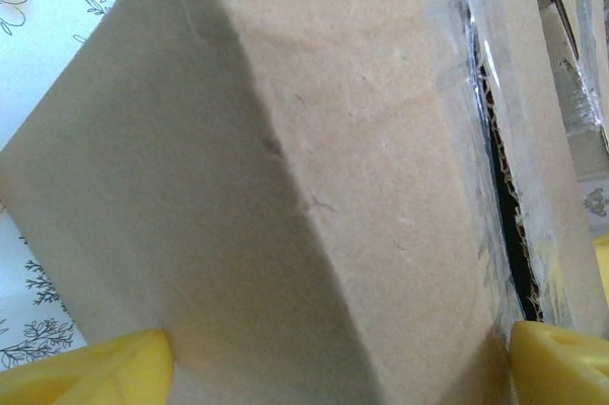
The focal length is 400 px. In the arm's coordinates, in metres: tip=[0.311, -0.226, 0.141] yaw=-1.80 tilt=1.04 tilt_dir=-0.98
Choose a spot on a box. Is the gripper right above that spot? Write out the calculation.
Box: at (237, 175)
Spot straight below the gripper: (335, 345)
Offset right in the picture: about -0.045 m
Offset up in the picture: about 0.027 m
Picture right, in the arm's axes = (cos(yaw), sin(yaw)) = (cos(-1.80), sin(-1.80)) = (-0.227, -0.974)
Picture up, in the arm's axes = (-sin(yaw), cos(yaw)) = (0.974, -0.227)
Move = offset right * picture right + offset up * picture up = -0.045 * (-0.227, -0.974) + 0.027 * (0.974, -0.227) = (0.037, 0.038) m
Target = tip + move = (0.311, -0.226) + (0.037, 0.038) = (0.348, -0.188) m
Length of the move = sqrt(0.037^2 + 0.038^2) = 0.053 m
Lined up (within 0.02 m)? 0.053 >= 0.02, so no
